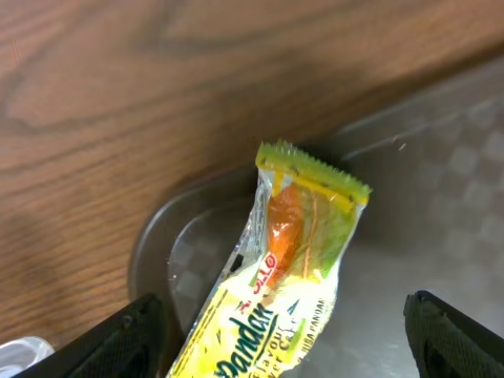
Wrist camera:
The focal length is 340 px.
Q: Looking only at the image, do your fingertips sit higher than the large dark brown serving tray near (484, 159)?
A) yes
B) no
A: B
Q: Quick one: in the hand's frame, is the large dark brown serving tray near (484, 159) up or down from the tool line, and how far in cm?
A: up: 1.4cm
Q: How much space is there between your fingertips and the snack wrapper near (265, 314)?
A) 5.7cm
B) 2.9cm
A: A
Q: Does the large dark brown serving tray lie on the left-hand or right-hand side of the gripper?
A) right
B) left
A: A
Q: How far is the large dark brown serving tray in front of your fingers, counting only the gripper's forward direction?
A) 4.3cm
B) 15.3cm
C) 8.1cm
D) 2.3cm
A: C
